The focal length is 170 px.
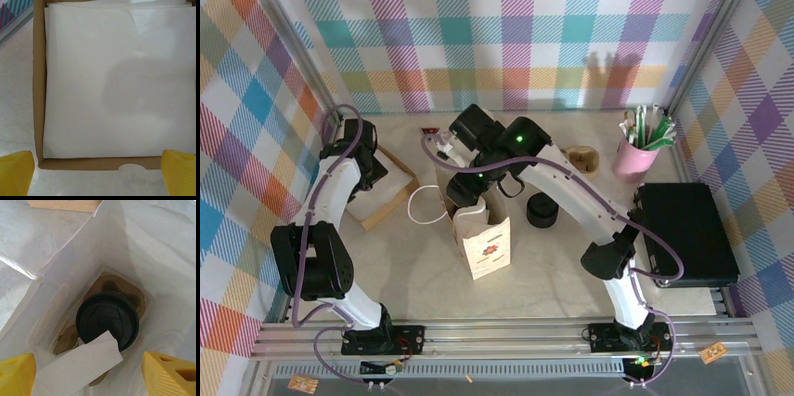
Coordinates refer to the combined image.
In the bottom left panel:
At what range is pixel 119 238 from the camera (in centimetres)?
15.7

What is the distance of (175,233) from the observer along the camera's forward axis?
4.74 inches

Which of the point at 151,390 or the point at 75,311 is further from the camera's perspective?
the point at 75,311

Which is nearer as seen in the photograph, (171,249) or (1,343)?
(1,343)

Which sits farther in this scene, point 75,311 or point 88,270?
point 75,311

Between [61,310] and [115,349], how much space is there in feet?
0.291

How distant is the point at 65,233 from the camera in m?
0.378

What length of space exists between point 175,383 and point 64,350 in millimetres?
284

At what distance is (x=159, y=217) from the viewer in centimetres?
11.3

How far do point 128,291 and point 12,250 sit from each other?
0.285 metres

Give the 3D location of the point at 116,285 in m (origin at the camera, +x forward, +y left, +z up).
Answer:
(0.327, -0.035, 0.024)

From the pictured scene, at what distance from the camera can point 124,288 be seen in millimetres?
326

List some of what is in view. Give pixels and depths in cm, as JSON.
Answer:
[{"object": "folded white paper", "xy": [79, 366], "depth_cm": 18.7}, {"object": "brown carrier", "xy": [140, 299], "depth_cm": 32.3}, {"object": "bag", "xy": [79, 257], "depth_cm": 14.4}]

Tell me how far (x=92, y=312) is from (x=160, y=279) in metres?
0.094

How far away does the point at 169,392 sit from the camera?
2.64 inches

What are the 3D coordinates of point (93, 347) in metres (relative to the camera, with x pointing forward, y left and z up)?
(0.194, 0.006, -0.058)

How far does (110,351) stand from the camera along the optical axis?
0.203m

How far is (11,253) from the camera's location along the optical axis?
1.230ft
